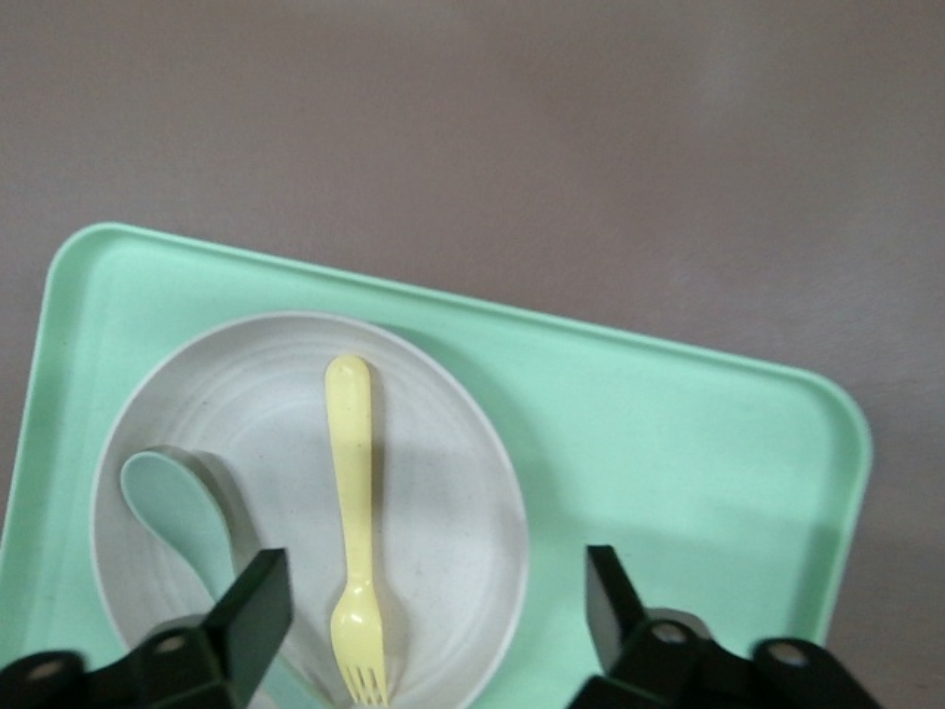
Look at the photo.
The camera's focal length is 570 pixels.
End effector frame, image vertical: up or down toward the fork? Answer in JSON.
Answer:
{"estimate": "down"}
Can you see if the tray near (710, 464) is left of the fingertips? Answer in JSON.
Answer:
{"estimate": false}
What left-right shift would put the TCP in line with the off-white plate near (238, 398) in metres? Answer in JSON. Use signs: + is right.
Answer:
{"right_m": -0.100}
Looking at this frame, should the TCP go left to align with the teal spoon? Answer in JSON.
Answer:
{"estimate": true}
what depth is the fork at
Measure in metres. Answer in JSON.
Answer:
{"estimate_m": 0.260}
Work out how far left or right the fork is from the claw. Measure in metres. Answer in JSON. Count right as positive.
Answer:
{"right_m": -0.043}
